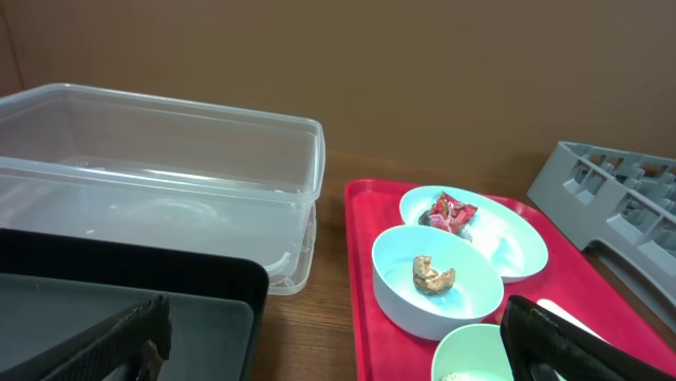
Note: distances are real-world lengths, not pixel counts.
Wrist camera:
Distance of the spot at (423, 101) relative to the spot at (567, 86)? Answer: about 0.233 m
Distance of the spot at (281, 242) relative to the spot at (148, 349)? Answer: about 0.287 m
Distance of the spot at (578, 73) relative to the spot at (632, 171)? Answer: about 0.200 m
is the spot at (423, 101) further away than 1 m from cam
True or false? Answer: false
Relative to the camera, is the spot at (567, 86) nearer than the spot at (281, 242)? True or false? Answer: false
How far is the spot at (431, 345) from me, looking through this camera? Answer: about 0.292 m
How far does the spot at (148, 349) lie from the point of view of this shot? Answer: about 0.084 m
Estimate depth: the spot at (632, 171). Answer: about 0.580 m
